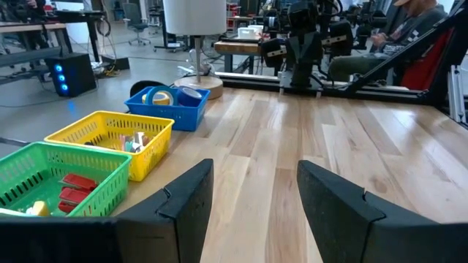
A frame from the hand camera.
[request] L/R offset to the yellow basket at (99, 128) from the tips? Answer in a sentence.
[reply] The TCP must translate sideways to align with the yellow basket at (99, 128), by 0.255m to the left.
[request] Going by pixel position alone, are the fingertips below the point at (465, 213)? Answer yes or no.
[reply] No.
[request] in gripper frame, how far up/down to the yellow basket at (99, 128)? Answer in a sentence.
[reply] The TCP, moving up or down in gripper coordinates to center on the yellow basket at (99, 128), needs to go 0.079m down.
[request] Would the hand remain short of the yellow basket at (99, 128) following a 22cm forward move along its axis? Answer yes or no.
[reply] Yes.
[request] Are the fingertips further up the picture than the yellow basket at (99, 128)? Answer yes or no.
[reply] No.
